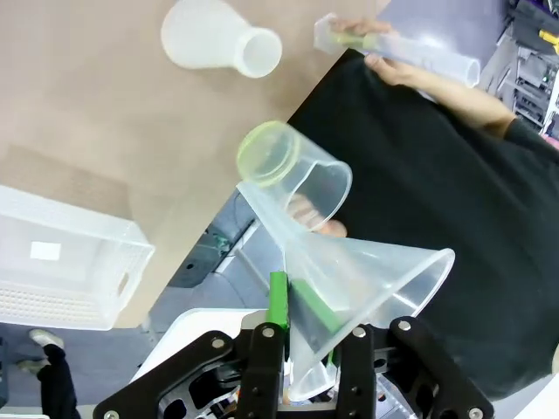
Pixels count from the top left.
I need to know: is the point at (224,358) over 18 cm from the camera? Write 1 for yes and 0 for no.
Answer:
0
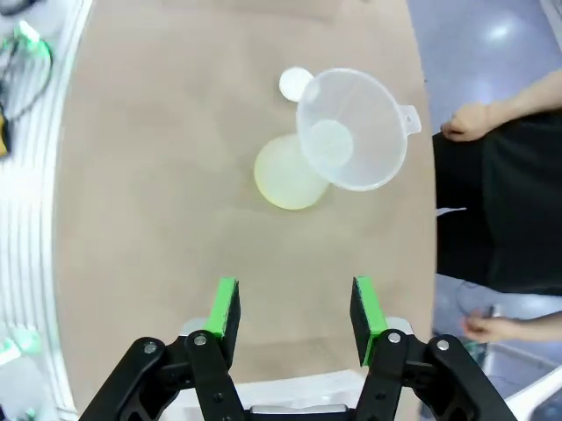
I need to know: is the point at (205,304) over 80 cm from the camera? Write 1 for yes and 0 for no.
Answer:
0
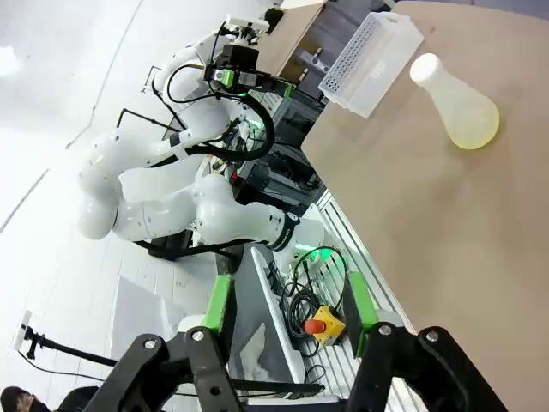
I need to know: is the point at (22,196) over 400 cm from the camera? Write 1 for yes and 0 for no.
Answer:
0
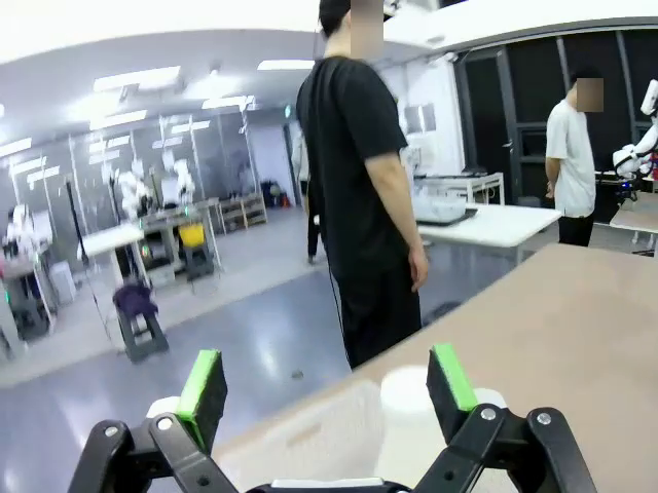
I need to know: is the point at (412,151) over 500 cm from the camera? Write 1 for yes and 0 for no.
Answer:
0
